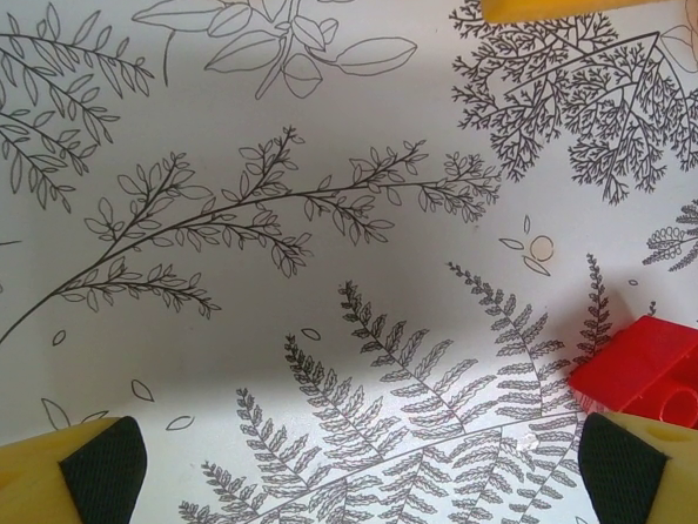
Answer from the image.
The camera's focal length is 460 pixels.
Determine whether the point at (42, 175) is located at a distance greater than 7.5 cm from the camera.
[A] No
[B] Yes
[B] Yes

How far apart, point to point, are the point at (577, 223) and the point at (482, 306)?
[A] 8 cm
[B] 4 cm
[B] 4 cm

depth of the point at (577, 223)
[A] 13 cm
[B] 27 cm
[A] 13 cm

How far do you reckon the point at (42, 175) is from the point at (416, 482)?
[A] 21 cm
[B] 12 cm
[B] 12 cm

